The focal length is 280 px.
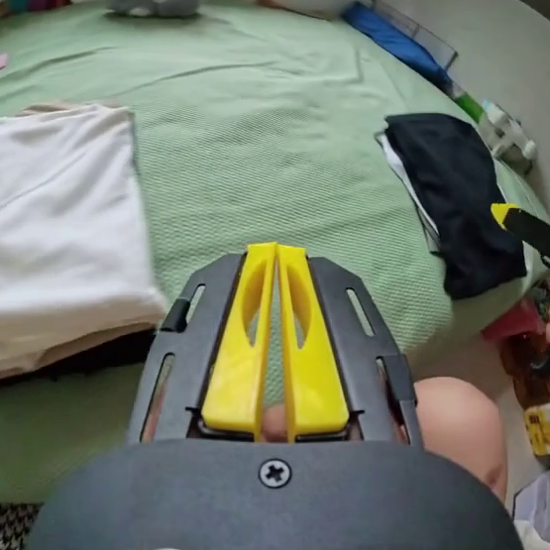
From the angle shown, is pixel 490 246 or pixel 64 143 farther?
pixel 490 246

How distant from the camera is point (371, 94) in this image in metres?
0.739

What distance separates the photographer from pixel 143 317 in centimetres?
26.7

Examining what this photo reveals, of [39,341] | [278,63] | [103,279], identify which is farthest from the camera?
[278,63]

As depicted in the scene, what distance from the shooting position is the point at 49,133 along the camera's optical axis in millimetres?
280

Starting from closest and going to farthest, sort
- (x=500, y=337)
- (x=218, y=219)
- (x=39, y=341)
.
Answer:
1. (x=39, y=341)
2. (x=218, y=219)
3. (x=500, y=337)

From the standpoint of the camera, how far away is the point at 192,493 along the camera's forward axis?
4.5 cm

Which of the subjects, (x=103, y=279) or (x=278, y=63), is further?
(x=278, y=63)

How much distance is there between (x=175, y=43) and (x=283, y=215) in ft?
2.441

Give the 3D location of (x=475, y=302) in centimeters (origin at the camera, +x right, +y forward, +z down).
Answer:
(41.2, 48.6, 6.1)

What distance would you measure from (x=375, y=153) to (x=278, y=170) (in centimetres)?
25.5

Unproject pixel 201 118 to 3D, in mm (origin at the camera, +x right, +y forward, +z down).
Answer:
(-148, 492, -310)

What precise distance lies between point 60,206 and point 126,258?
10.6cm

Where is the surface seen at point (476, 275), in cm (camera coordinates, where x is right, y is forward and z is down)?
(37.0, 43.4, 0.4)

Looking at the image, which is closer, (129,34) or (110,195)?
(110,195)

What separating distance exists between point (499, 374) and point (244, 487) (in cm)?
160.0

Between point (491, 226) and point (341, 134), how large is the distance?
0.390 m

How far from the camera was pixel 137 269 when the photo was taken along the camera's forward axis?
0.291 metres

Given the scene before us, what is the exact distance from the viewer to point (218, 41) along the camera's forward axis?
0.729 meters

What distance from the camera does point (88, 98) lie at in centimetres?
44.9

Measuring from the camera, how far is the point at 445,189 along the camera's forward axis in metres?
0.474

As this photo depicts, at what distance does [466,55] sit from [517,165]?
684 mm

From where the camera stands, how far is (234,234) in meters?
0.409
